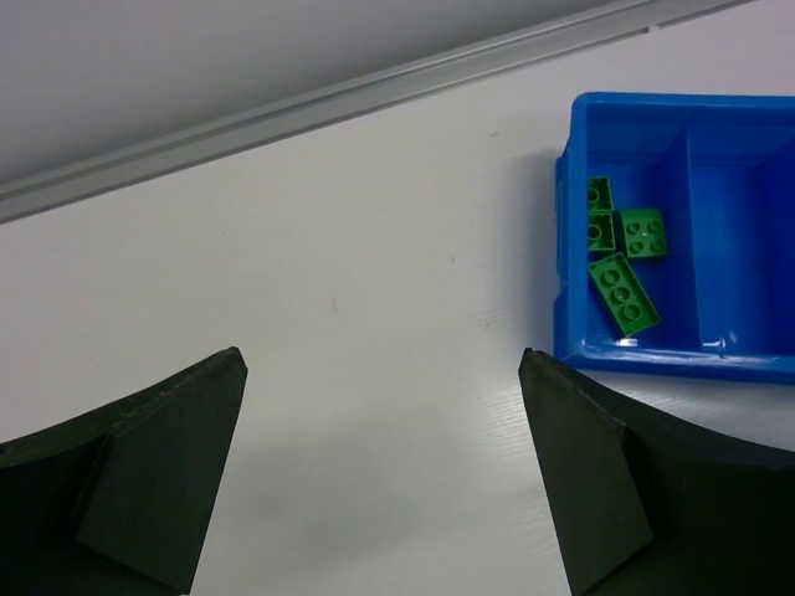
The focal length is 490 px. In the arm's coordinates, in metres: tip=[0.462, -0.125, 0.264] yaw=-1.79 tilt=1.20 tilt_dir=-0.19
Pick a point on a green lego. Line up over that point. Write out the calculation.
Green lego: pixel (630, 307)
Going straight down, the gripper lands at: (421, 422)
Offset right in the image ≈ 0.169 m
Offset up in the image ≈ 0.085 m
Image right, in the arm's axes = (cos(yaw), sin(yaw)) = (cos(-1.79), sin(-1.79)) = (-0.217, -0.976)
Image up, in the arm's axes = (-sin(yaw), cos(yaw)) = (0.976, -0.217)
Move = offset right × image right + offset up × image up = 0.169 × (-0.217, -0.976) + 0.085 × (0.976, -0.217) = (0.046, -0.183) m
Goal = tip + move = (0.462, -0.125) + (0.046, -0.183) = (0.508, -0.308) m
Length of the move = √(0.046² + (-0.183)²) = 0.189 m
Lined up to begin with (within 0.02 m)? 0.189 ≥ 0.02, so no
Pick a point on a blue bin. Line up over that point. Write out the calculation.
Blue bin: pixel (704, 158)
Going straight down, the gripper lands at: (421, 422)
Offset right in the image ≈ 0.245 m
Offset up in the image ≈ 0.209 m
Image right, in the arm's axes = (cos(yaw), sin(yaw)) = (cos(-1.79), sin(-1.79)) = (-0.217, -0.976)
Image up, in the arm's axes = (-sin(yaw), cos(yaw)) = (0.976, -0.217)
Move = offset right × image right + offset up × image up = 0.245 × (-0.217, -0.976) + 0.209 × (0.976, -0.217) = (0.151, -0.284) m
Goal = tip + move = (0.462, -0.125) + (0.151, -0.284) = (0.613, -0.409) m
Length of the move = √(0.151² + (-0.284)²) = 0.322 m
Lined up to begin with (within 0.02 m)? 0.322 ≥ 0.02, so no
